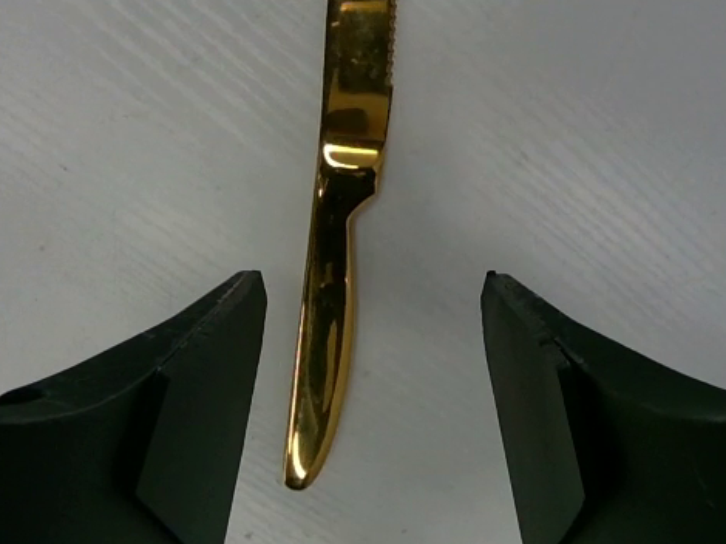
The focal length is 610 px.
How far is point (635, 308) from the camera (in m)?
0.19
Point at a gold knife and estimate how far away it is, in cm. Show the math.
Location: (346, 187)
Opposite edges: (317, 158), (382, 164)
Span in the image = sqrt((382 - 317)**2 + (164 - 158)**2) = 65 px
Actual span ~ 1.8 cm
Depth = focal length * actual span / span in the image = 610 * 1.8 / 65 = 16.9 cm
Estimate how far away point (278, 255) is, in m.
0.18
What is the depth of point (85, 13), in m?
0.16
